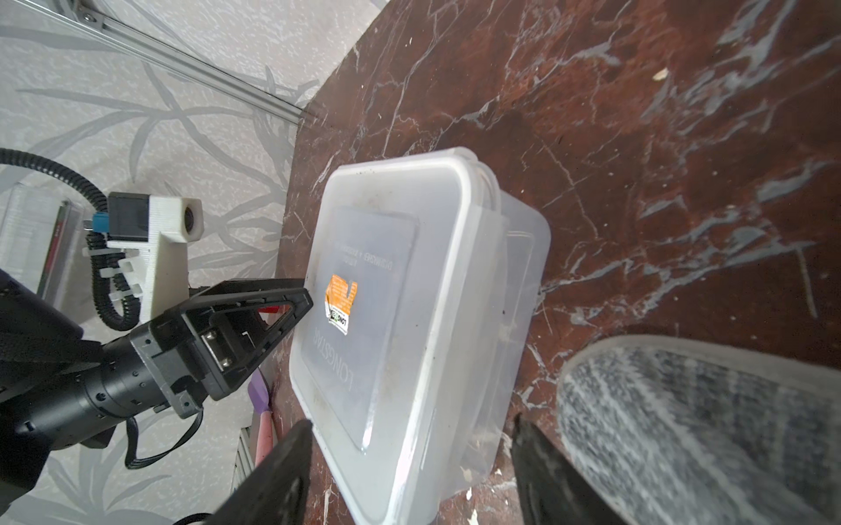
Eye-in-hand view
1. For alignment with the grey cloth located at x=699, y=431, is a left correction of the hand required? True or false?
False
